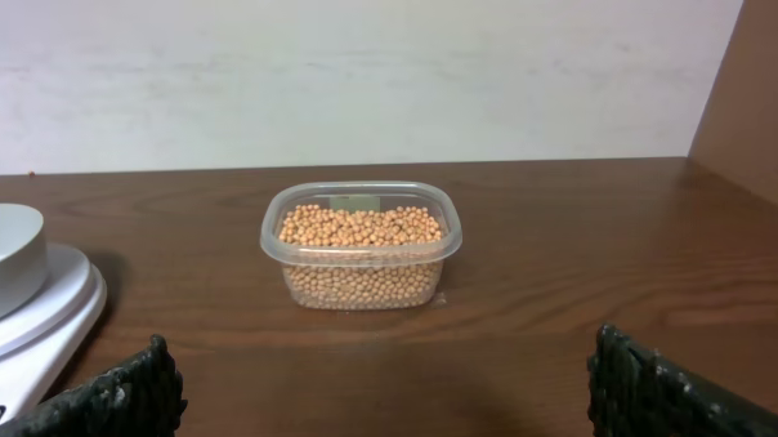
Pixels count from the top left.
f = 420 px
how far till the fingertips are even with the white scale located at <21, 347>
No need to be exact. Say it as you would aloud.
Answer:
fifteen centimetres
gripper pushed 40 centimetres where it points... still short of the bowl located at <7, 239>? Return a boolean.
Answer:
false
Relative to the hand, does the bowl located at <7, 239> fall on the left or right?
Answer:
left
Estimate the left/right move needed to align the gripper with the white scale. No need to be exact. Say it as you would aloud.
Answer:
left: twenty-five centimetres
